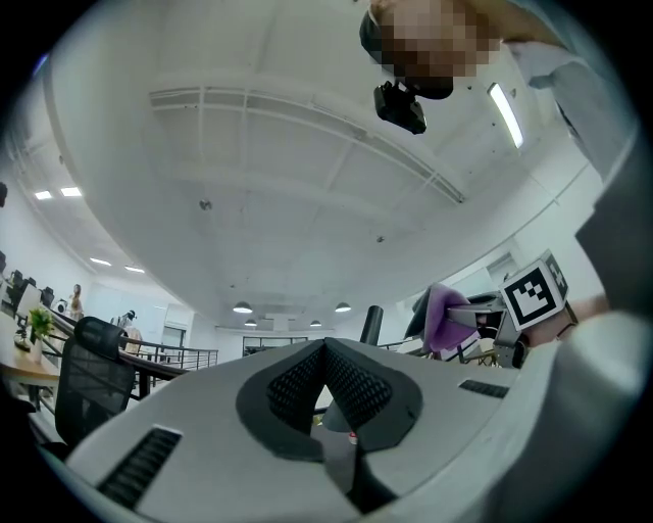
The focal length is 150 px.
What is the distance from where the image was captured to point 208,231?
298.3 centimetres

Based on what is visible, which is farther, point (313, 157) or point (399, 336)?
point (399, 336)

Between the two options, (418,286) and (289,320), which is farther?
(289,320)

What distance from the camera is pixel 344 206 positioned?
2.896 metres

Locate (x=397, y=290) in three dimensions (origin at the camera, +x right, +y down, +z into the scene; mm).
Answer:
(2038, 883, 4226)

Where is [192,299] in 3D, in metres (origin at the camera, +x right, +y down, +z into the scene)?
(-3.806, 1.113, 3.450)

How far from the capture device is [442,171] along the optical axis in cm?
205.7

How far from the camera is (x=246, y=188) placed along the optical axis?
2.363 metres

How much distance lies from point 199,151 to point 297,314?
7032 mm

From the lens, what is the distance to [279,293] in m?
5.771

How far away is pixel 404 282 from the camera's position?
401.5 centimetres

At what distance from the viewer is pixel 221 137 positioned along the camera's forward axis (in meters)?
1.584

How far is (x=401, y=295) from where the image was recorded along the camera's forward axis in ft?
13.376

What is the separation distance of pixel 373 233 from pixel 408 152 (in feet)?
6.803

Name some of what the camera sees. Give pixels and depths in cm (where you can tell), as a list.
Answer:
- white ceiling (256, 153): 192.2 cm
- strip light (507, 114)

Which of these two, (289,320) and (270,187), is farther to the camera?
(289,320)

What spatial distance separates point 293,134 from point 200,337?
670.7cm

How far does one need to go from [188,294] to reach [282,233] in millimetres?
3090
